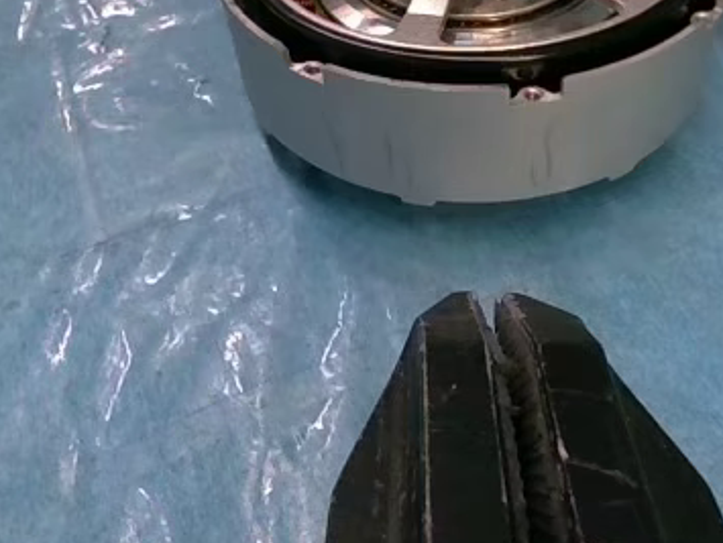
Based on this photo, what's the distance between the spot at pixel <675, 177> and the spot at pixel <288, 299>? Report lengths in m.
about 0.076 m
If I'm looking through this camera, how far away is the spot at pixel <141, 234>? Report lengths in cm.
about 15.1 cm
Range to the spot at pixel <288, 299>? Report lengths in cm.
about 14.0 cm
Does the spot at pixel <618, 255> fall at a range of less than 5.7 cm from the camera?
no
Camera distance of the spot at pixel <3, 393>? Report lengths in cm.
about 13.3 cm
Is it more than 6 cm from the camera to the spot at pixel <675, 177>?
yes
